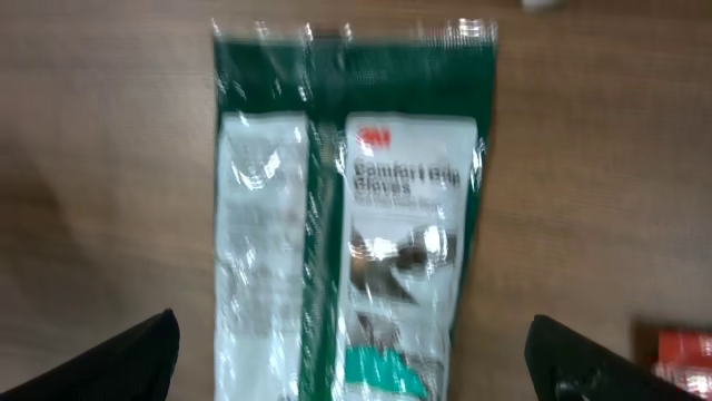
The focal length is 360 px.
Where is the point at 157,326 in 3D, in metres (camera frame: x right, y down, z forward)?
(-0.047, 0.030, 0.085)

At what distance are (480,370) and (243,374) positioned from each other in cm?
12.9

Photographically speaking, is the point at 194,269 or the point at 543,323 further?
the point at 194,269

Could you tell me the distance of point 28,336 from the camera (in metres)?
0.243

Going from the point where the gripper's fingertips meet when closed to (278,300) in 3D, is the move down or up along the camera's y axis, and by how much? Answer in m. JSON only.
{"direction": "down", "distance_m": 0.020}

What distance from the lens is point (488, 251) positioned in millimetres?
177

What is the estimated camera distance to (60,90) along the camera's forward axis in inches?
8.86

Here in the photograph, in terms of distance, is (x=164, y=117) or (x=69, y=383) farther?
(x=164, y=117)

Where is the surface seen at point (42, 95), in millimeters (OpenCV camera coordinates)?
(-198, -67, 228)

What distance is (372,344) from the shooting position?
0.177 m

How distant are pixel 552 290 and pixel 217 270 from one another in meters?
0.177

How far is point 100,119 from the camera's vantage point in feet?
0.721

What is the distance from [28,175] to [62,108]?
52mm

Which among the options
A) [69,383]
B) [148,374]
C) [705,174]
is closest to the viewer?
[69,383]

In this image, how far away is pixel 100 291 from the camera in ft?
0.748

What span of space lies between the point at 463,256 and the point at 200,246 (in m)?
0.147

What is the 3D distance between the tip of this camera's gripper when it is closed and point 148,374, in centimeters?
4.9

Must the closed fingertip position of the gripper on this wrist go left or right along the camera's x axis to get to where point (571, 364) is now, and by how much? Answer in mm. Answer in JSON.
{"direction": "right", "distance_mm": 47}

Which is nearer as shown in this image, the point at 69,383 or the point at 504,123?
the point at 69,383

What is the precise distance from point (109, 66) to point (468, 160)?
21.7cm

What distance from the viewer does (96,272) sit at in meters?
0.228

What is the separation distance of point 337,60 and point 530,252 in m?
0.134

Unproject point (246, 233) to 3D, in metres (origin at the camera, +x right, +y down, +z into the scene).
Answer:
(-0.059, 0.019, 0.202)

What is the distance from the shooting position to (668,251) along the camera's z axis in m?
0.161

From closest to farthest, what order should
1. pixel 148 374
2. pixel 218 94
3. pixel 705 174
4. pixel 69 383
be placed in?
pixel 69 383
pixel 148 374
pixel 705 174
pixel 218 94

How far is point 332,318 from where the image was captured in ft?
0.606

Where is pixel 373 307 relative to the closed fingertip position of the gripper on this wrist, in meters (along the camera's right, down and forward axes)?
(0.010, 0.018, 0.081)
